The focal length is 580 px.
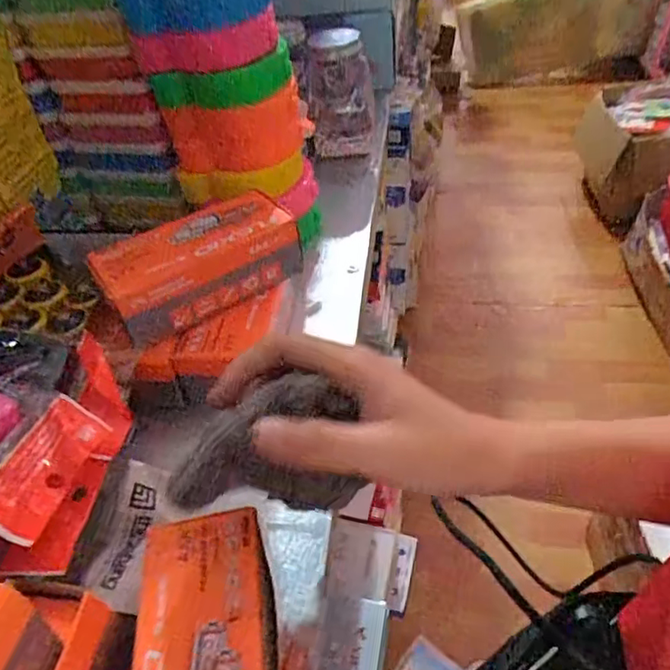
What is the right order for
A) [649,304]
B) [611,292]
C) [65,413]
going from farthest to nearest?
[611,292]
[649,304]
[65,413]

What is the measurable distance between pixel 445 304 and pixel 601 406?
516 millimetres

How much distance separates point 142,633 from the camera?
250 millimetres

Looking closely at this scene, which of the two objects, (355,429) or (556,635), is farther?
(556,635)

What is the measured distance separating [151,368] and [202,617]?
165 millimetres

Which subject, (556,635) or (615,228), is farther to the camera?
(615,228)

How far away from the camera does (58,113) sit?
0.48m

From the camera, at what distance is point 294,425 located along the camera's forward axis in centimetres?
24.2

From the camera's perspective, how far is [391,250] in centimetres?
89.9

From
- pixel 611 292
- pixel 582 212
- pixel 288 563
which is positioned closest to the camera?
pixel 288 563

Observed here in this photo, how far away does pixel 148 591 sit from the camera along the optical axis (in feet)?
0.86

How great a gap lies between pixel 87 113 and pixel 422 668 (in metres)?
1.07

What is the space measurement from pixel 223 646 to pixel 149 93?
40.1 centimetres

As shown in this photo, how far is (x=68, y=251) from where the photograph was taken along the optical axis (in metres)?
0.47

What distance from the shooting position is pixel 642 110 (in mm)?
2005

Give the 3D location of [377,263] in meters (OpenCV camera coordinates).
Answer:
(0.053, -0.090, 0.725)

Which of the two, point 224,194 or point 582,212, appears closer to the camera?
point 224,194

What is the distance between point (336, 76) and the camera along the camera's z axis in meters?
0.57

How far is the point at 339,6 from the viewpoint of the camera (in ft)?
2.50

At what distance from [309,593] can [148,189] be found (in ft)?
1.22

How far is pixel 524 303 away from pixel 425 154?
0.82m

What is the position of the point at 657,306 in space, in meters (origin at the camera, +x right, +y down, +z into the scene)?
(0.887, -0.079, 1.596)

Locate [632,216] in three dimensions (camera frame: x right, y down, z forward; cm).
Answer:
(103.2, -41.1, 201.5)
